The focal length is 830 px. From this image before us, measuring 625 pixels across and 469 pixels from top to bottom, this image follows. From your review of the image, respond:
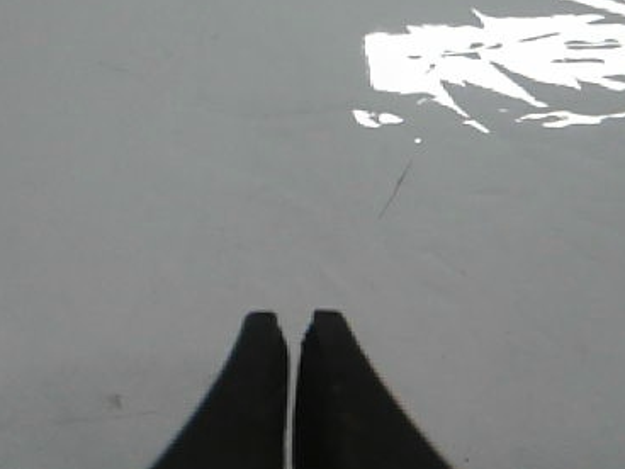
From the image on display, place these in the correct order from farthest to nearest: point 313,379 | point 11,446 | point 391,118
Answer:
point 391,118 > point 11,446 > point 313,379

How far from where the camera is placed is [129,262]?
0.21m

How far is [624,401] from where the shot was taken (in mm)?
196

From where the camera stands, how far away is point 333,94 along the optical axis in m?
0.23

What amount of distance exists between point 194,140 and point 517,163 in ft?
0.28

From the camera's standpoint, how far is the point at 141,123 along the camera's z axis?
226 millimetres

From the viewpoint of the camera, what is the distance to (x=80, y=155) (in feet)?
0.73

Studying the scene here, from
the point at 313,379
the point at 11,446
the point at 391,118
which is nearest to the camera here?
the point at 313,379

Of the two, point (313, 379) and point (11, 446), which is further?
point (11, 446)

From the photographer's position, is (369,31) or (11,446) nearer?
(11,446)

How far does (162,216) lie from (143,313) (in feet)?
0.08

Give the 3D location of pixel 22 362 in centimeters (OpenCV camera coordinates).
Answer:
(-7.0, 3.1, 20.7)

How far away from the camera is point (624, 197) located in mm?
214

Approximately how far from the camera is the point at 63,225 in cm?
21.8

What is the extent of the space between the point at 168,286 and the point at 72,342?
2.7 centimetres

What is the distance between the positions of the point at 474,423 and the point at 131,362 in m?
0.08

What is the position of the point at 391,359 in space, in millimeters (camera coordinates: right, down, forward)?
(19, 29, 203)

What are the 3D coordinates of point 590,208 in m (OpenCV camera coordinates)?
(0.070, -0.007, 0.214)

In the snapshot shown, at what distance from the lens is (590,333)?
203mm

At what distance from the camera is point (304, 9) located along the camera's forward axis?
0.23 meters

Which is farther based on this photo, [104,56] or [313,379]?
[104,56]

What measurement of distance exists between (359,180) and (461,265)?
0.110 feet

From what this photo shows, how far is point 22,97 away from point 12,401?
0.268 ft
